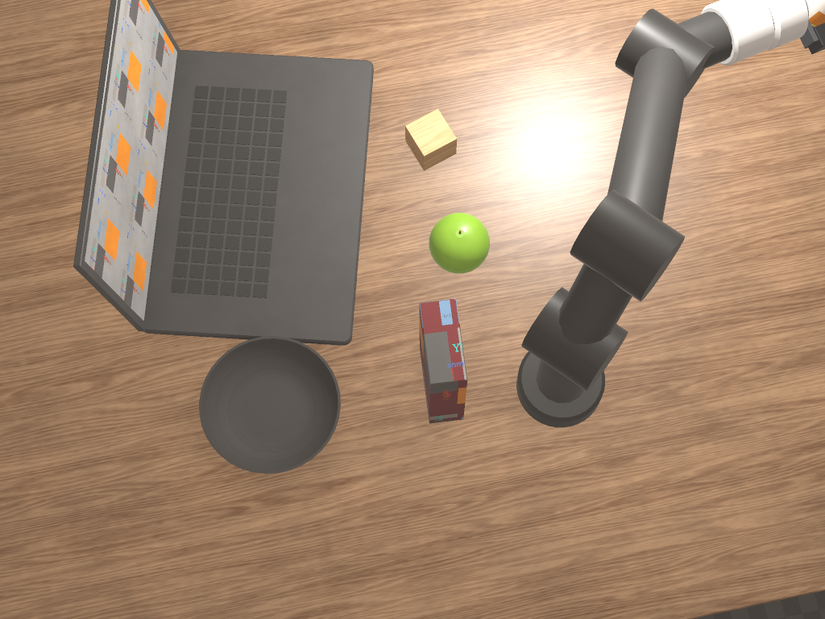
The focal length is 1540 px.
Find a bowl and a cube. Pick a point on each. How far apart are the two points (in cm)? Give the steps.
Bowl: at (269, 405), depth ≈ 174.7 cm
Cube: at (430, 139), depth ≈ 180.1 cm
Offset in the image plane ≈ 35.7 cm
Depth offset = 180.1 − 174.7 = 5.4 cm
Distance = √(offset in the image plane² + depth offset²) = √(35.7² + 5.4²) = 36.1 cm
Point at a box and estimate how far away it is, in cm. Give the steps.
Location: (442, 360)
Edge pixels: (421, 363), (464, 358)
Span in the image = √((464 − 421)² + (363 − 358)²) = 43 px
True span ≈ 4.7 cm
Depth = focal length × true span / span in the image = 1540 × 4.7 / 43 = 168.3 cm
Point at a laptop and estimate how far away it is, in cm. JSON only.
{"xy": [224, 187], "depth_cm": 181.9}
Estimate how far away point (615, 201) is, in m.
1.448
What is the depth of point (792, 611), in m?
1.126
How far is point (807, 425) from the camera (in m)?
1.740
